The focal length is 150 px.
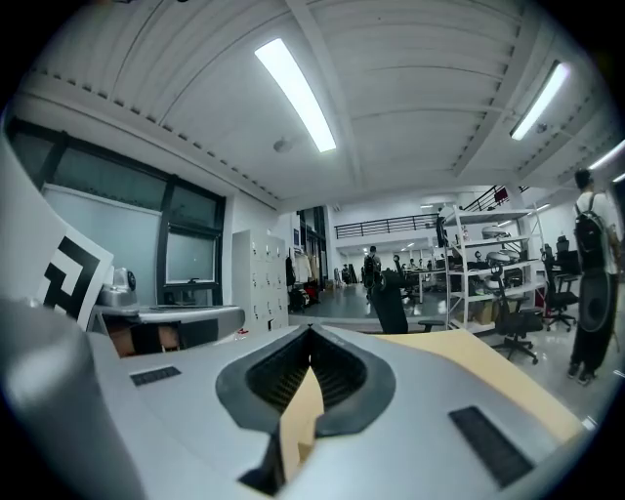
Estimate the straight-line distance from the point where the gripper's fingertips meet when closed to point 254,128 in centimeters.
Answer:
201.3

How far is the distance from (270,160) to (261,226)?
3.926 ft

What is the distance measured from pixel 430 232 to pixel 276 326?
4.93 metres

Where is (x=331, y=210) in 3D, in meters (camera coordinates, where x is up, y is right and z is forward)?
(1.511, 0.694, 5.164)

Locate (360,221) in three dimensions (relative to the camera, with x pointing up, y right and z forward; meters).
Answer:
(1.063, 1.648, 4.814)

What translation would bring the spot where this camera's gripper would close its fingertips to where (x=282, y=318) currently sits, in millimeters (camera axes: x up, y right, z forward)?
(-1077, -495, 2260)

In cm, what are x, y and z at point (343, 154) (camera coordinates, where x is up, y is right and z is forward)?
(138.8, 44.0, 185.1)

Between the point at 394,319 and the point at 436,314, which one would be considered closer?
the point at 394,319

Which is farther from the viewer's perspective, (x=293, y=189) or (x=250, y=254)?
(x=293, y=189)

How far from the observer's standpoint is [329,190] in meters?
2.73

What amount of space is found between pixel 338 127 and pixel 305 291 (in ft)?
10.56

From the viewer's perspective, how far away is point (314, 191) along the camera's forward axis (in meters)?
2.85

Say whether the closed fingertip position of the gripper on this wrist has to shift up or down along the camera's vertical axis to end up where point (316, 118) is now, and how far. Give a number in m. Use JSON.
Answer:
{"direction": "up", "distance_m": 1.191}

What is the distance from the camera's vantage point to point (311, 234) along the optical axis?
16.149 ft

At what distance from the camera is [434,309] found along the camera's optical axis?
2242 millimetres

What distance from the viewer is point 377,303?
1.03m

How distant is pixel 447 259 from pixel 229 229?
11.510 ft

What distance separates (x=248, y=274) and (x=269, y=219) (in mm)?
1458

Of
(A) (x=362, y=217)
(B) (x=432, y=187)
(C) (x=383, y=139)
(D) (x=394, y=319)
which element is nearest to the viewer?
(D) (x=394, y=319)

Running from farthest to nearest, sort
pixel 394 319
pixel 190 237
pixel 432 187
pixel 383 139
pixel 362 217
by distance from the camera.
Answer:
pixel 362 217 → pixel 432 187 → pixel 190 237 → pixel 383 139 → pixel 394 319

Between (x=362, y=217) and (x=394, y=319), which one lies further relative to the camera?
(x=362, y=217)

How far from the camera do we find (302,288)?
3.54 m

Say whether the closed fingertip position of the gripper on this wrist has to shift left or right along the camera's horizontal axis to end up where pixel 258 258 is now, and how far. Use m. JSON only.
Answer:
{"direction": "left", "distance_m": 0.744}

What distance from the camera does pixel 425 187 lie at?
2.14 meters

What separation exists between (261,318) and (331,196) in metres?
2.41

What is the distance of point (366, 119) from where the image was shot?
126.1 centimetres

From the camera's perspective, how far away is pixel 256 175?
220.4cm
